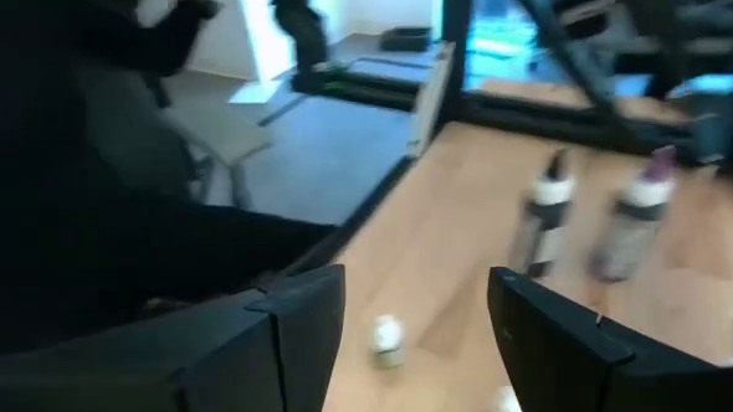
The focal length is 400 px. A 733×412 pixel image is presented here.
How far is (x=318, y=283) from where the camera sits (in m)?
0.092

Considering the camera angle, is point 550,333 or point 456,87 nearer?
point 550,333

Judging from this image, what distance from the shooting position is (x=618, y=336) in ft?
0.213

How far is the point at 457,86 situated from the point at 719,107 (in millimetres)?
323

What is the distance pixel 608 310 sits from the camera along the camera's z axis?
30.6 centimetres

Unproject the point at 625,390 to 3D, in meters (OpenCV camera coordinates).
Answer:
(0.036, 0.025, 0.053)

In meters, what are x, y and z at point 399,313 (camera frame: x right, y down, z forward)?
(0.027, 0.086, 0.320)

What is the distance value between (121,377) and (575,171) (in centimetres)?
49.4

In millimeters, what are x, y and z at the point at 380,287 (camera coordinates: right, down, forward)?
(13, 69, 343)

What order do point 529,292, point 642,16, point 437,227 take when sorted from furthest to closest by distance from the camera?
point 437,227 > point 642,16 > point 529,292

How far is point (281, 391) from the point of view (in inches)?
2.39

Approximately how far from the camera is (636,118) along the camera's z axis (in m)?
0.509

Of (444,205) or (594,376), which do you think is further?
(444,205)

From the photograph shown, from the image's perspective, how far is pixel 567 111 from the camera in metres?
0.518

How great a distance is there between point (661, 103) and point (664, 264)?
13.06 inches

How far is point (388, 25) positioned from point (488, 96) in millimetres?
3273

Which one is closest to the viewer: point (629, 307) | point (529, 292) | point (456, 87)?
point (529, 292)

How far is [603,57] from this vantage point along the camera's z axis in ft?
2.097

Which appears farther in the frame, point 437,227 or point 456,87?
point 456,87

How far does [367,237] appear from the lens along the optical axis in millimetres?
392

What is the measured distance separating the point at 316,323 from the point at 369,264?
0.285 m

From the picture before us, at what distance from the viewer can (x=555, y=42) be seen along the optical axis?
44.9 cm

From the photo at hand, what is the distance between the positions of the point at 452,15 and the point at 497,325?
464 millimetres
